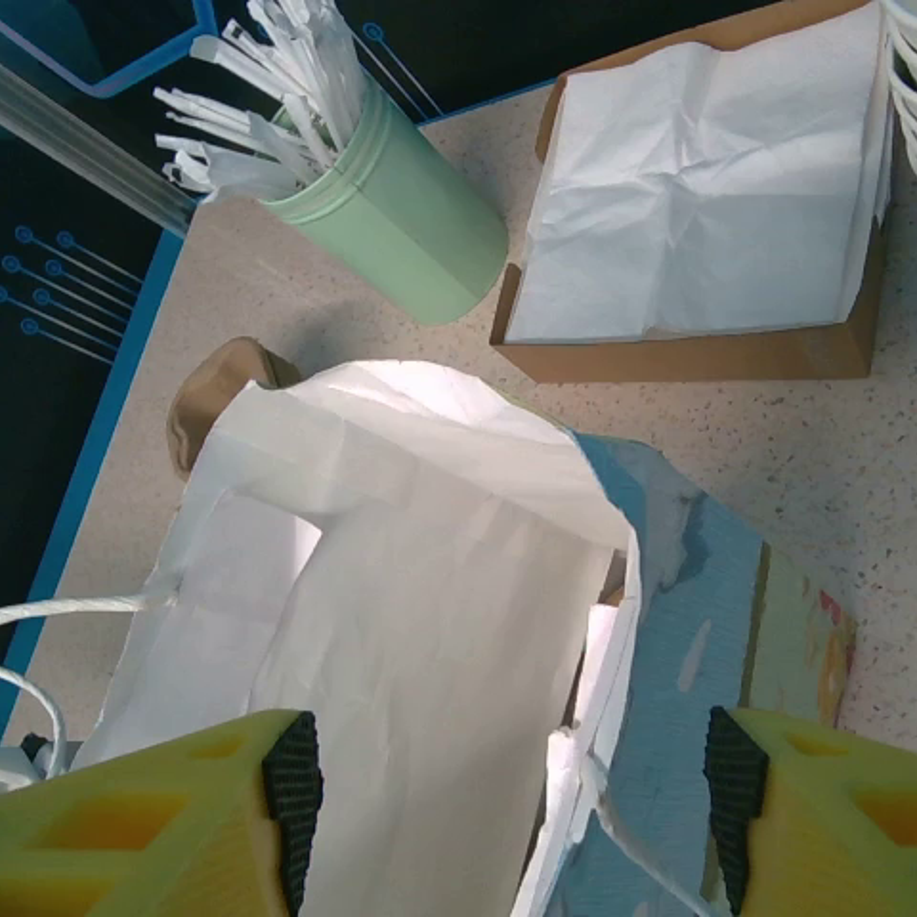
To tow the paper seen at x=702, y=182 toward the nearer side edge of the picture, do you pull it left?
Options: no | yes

no

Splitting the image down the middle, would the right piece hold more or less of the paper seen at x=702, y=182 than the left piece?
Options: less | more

more

